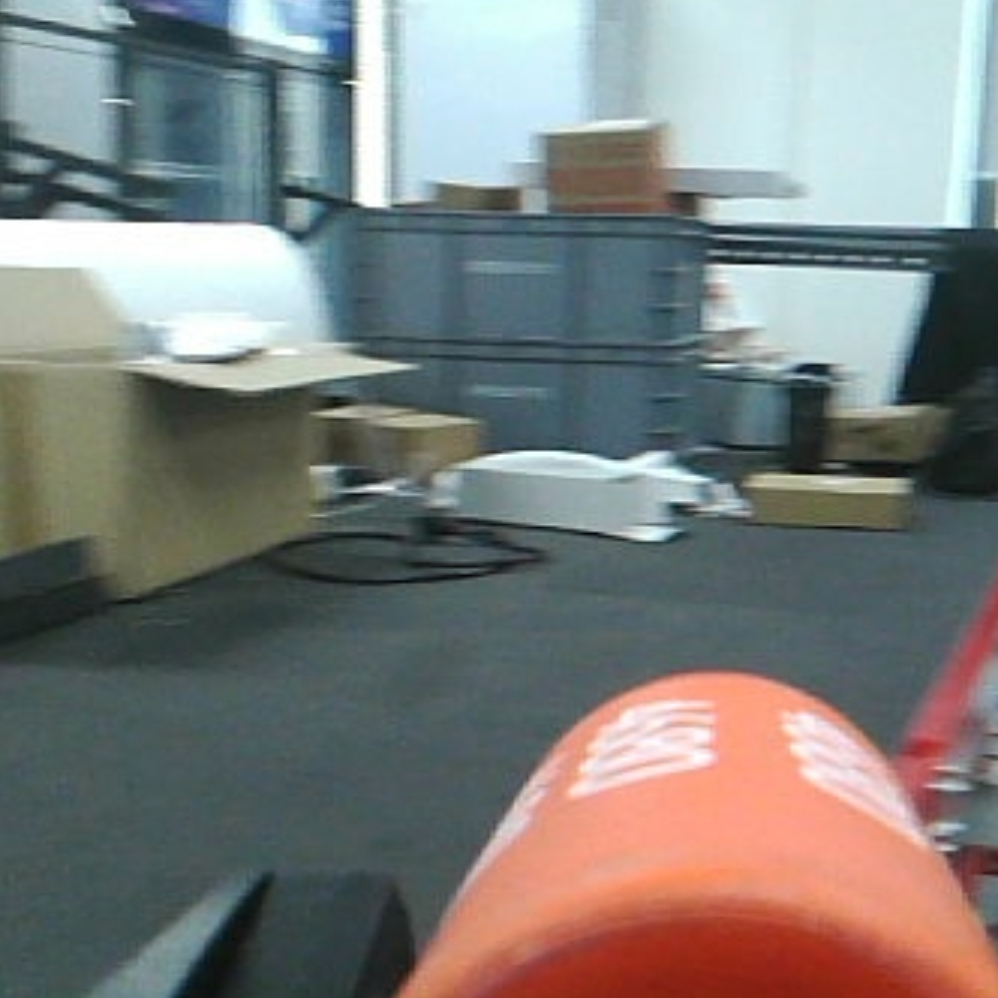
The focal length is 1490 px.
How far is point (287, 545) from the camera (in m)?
1.798
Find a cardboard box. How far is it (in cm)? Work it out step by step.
Location: (822, 500)
Edge pixels: (749, 496), (908, 503)
Apparent span = √((908 − 749)² + (503 − 496)²) = 159 px
Physical span ≈ 21.3 cm
Depth = focal length × physical span / apparent span = 1490 × 21.3 / 159 = 199.6 cm
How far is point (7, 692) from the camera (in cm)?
126.4
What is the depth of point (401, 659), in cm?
136.7
